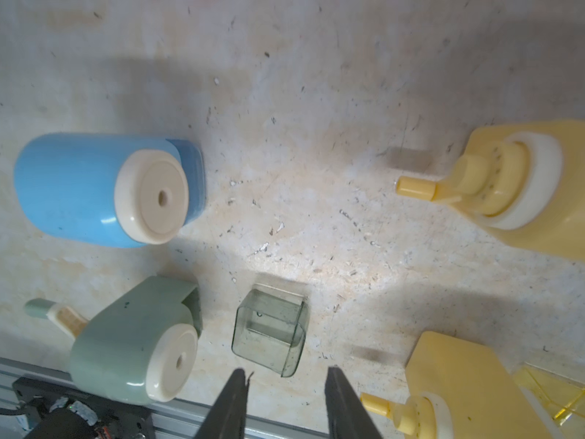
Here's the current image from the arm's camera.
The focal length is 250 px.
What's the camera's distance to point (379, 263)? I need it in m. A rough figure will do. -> It's roughly 0.19 m from the lens.
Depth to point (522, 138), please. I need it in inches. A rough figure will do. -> 4 in from the camera.
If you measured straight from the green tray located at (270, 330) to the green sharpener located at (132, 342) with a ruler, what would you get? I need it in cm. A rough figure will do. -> 11 cm
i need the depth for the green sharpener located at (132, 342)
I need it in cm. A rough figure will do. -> It's about 15 cm away.
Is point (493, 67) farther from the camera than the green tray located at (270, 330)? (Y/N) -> N
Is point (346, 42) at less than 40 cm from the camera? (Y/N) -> Y
